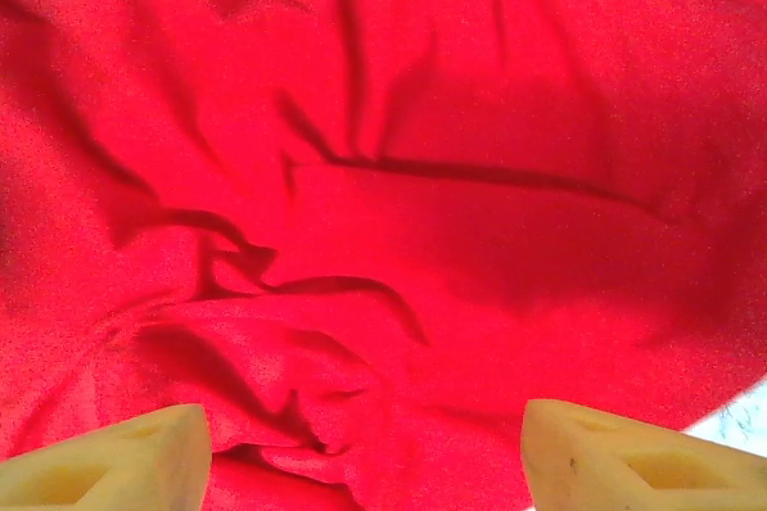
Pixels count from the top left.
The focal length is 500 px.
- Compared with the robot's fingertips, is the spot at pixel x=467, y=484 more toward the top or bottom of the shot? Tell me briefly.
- The spot at pixel x=467, y=484 is nearer the bottom of the shot than the robot's fingertips.
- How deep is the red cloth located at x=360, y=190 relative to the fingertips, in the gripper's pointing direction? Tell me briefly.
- That'd be 14.3 centimeters.
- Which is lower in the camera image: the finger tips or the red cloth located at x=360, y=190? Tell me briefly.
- In the camera image, the finger tips appear lower than the red cloth located at x=360, y=190.
